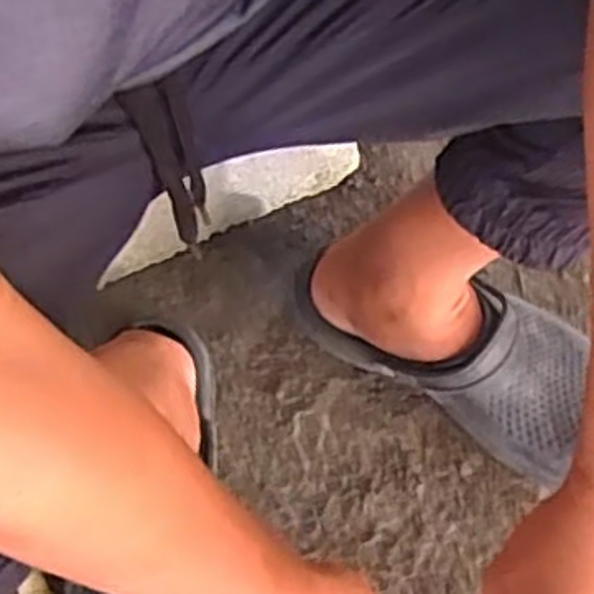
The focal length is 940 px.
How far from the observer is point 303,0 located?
0.459 m

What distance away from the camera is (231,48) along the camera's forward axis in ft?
1.547

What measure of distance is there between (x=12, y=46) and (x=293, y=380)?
0.479 metres

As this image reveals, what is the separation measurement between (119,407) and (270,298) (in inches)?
16.66

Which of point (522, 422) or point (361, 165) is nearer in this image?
point (522, 422)

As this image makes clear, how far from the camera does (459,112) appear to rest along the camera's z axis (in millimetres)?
454

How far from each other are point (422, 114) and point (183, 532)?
0.230 metres

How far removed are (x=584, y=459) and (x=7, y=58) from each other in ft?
0.858

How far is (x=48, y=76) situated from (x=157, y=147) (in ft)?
0.483

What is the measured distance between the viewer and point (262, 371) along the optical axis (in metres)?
0.772

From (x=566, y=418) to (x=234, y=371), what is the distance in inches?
10.61

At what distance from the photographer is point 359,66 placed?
0.460m

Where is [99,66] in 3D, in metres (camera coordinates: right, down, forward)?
(-0.070, -0.082, 0.346)

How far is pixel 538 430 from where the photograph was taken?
2.205 ft

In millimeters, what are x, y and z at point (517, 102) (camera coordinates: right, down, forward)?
(102, -89, 433)

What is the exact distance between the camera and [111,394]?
14.98 inches

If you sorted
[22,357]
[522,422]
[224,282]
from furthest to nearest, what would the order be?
[224,282]
[522,422]
[22,357]

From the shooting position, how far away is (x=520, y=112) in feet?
1.430

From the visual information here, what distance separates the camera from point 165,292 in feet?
2.624

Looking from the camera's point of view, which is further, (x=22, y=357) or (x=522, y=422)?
(x=522, y=422)

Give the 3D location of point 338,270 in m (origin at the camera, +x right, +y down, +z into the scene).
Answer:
(0.031, -0.019, 0.701)

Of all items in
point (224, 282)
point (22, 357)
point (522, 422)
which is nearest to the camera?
point (22, 357)

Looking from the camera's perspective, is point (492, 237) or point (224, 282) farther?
point (224, 282)
